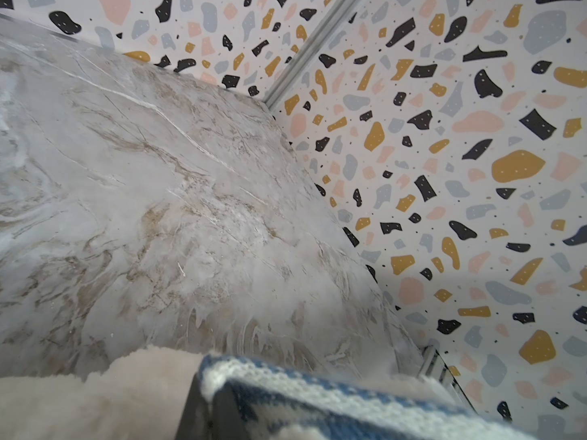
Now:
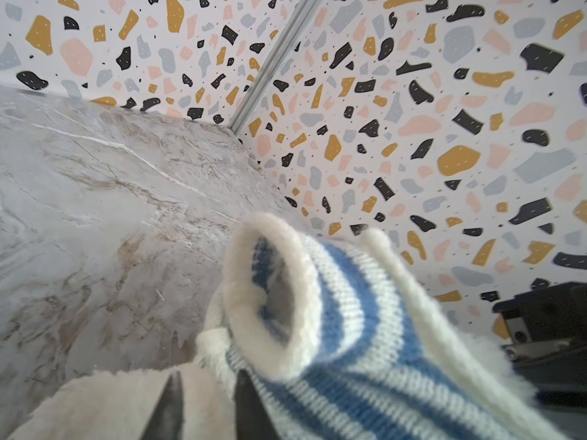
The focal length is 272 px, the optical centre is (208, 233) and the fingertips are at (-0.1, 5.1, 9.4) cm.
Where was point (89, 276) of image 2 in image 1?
[112, 241]
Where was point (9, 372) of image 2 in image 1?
[25, 330]
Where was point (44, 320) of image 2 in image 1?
[63, 281]
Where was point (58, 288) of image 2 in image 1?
[79, 249]
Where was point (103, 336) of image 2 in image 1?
[122, 305]
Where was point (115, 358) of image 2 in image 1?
[131, 330]
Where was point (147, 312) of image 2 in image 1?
[167, 286]
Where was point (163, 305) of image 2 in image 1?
[183, 280]
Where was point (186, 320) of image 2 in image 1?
[205, 299]
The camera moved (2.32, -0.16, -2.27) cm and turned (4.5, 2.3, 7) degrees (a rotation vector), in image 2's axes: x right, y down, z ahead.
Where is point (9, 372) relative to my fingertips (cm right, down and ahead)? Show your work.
Same point in image 1: (25, 330)
Lens distortion: small, but non-square pixels can throw off triangulation
Estimated depth ≈ 23.4 cm
Right of the camera ≈ -17.1 cm
Down from the camera ≈ 11.1 cm
Offset = (right, down, depth) - fingertips = (-17.1, 11.1, 23.4) - (-0.1, 5.1, 9.4) = (-17.0, 6.0, 14.0) cm
Is that point where the fingertips would close? no
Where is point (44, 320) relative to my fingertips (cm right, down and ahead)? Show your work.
Same point in image 1: (63, 281)
Lens distortion: small
Corrected for the turn = (63, 281) rotated by (-4.5, -2.3, -7) degrees = (54, 324)
Disparity in x = 54 - 44 = 10 px
Pixels from centre = 54 - 208 = -154 px
Depth = (focal length · move right - pixels from centre · move ahead) / disparity = (272 · 2.32 - (-154) · (-2.27)) / 10 = (631.04 - 349.58) / 10 = 281.46 / 10 = 28.1 cm
Right of the camera ≈ -16.9 cm
Down from the camera ≈ 8.3 cm
Offset = (right, down, depth) - fingertips = (-16.9, 8.3, 28.1) - (-0.1, 5.1, 9.4) = (-16.8, 3.2, 18.7) cm
Is that point where the fingertips would close? no
